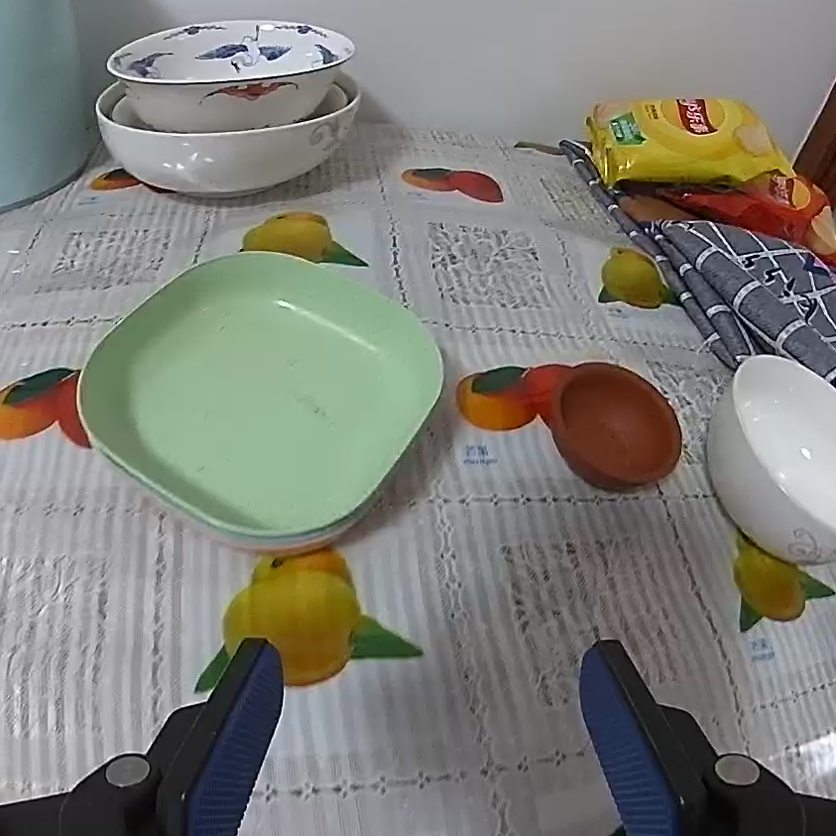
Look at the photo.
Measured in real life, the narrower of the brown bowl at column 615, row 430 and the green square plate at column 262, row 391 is the brown bowl.
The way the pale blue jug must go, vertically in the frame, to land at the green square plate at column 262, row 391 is down.
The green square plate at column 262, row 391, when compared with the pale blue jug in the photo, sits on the right.
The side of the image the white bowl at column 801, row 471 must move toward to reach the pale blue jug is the left.
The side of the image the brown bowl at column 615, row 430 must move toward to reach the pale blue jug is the left.
